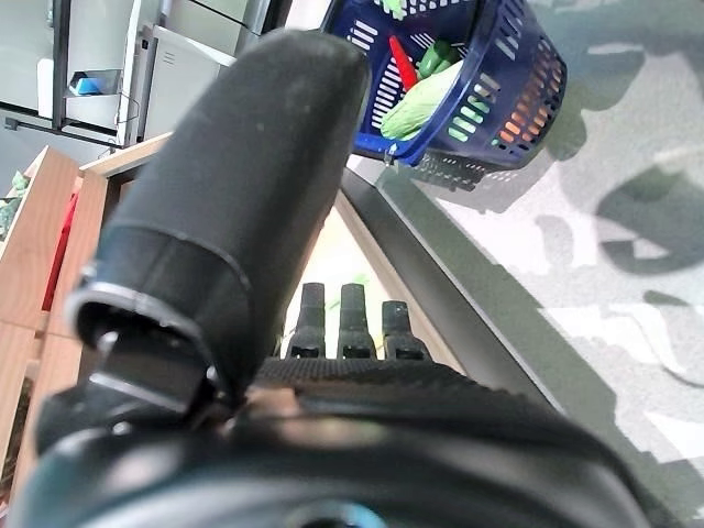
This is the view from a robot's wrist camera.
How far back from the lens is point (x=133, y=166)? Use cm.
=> roughly 63.6 cm
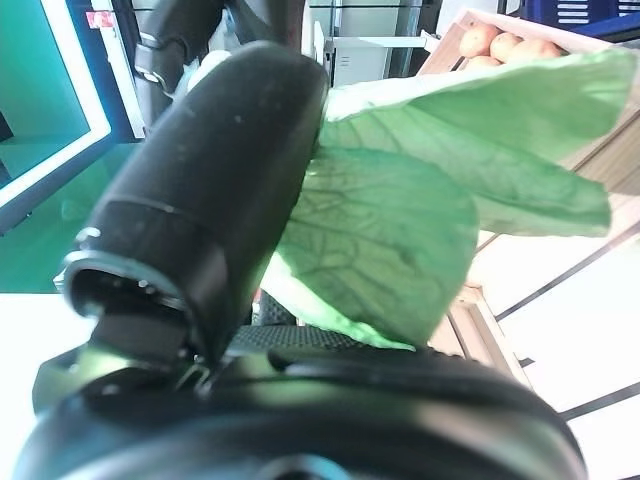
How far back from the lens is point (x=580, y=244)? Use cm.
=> roughly 33.6 cm
